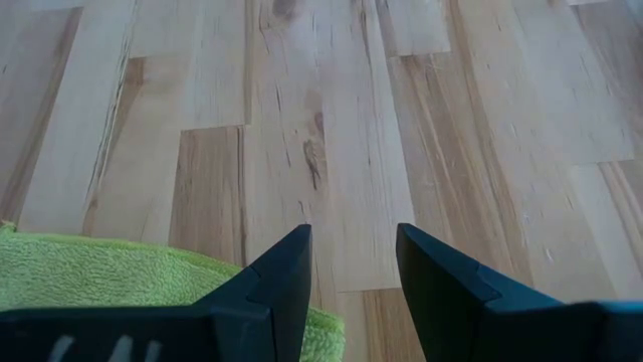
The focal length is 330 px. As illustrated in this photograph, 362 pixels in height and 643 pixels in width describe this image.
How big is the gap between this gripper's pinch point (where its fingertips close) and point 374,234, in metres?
0.064

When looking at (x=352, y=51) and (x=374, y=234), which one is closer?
(x=374, y=234)

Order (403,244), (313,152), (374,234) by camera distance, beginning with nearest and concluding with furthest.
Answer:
(403,244), (374,234), (313,152)

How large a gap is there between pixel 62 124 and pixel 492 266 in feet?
0.880

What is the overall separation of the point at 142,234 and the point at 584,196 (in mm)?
239

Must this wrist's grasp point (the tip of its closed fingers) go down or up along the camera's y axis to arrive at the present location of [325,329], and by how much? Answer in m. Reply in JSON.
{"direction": "down", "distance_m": 0.050}

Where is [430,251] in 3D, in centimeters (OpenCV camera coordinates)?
(2.7, 1.8, 8.2)

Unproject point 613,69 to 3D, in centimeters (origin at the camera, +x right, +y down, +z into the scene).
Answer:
(18.2, -7.0, 20.3)

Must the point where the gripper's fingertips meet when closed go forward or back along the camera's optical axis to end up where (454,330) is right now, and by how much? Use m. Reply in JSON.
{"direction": "back", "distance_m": 0.041}

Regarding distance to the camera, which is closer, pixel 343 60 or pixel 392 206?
pixel 392 206

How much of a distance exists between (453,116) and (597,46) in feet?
0.369

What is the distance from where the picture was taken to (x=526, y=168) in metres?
0.180

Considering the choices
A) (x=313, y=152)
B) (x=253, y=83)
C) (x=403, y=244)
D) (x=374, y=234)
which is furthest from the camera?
(x=253, y=83)

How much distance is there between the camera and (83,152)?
0.651 ft

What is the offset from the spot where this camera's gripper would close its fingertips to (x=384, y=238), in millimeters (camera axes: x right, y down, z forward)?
(21, 11, 60)

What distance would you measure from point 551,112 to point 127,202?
0.254 meters

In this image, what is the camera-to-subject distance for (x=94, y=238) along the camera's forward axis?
0.176 meters

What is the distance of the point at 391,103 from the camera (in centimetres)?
20.1

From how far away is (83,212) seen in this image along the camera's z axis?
0.600ft

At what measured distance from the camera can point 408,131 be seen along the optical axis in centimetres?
19.3

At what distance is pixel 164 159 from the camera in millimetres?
194

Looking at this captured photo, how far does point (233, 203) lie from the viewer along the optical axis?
181 mm

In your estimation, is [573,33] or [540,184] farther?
[573,33]

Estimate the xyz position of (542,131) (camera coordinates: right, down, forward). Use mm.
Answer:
(127, -30, 189)

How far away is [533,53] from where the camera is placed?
8.30 inches

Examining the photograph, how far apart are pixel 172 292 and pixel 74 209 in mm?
79
